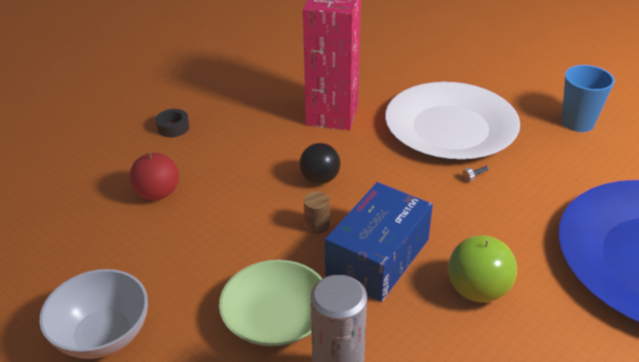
Does the box located at [331, 62] or point [435, 351] sit farther from the camera?
Answer: The box located at [331, 62].
Can you tell if point [350, 309] is closer to the camera than point [454, 98]? Answer yes or no.
Answer: Yes.
i need the depth for the cup located at [582, 99]
Answer: 105.3 cm.
Okay, point [570, 118] versus point [573, 59]: which one's closer to the camera?
Answer: Point [570, 118].
What is the distance between the camera and the bolt located at [472, 173]?
Answer: 99.8 cm.
